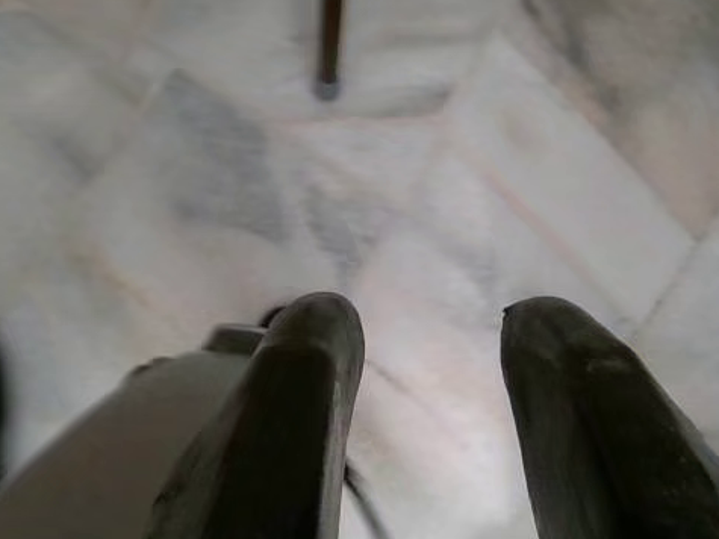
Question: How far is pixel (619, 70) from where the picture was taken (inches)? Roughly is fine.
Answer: 25 in

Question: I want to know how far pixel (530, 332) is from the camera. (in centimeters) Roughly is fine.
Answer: 8 cm

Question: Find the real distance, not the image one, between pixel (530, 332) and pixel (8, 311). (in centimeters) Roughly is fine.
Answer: 65 cm

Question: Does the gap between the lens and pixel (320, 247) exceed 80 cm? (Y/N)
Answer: N

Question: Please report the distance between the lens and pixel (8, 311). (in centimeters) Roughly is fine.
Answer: 61 cm

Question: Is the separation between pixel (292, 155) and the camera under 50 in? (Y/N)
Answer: Y

